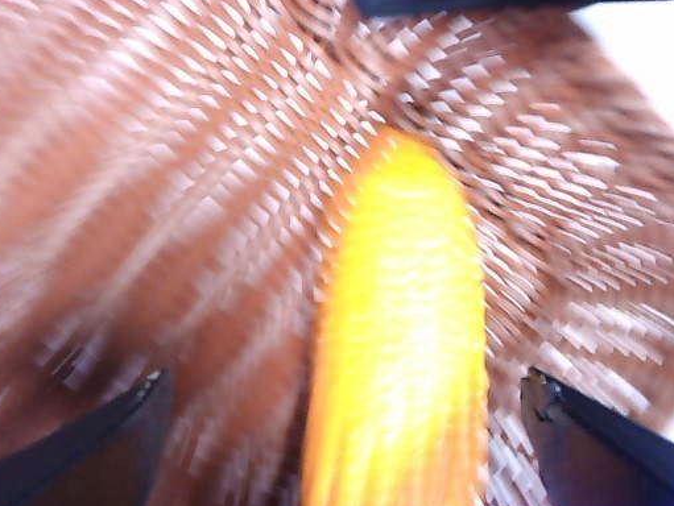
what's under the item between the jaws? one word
Basket
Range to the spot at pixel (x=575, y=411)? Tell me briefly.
Relative to the camera, the spot at pixel (x=575, y=411) sits at a depth of 3.3 inches.
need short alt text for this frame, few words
Blurry yellow corn-like object on brown woven basket
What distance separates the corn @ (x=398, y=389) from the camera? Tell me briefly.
The range from the camera to the corn @ (x=398, y=389) is 4.9 inches.
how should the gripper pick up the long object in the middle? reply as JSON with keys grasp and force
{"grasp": "close the jaws across its narrow sides, near the middle", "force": "gentle but firm"}
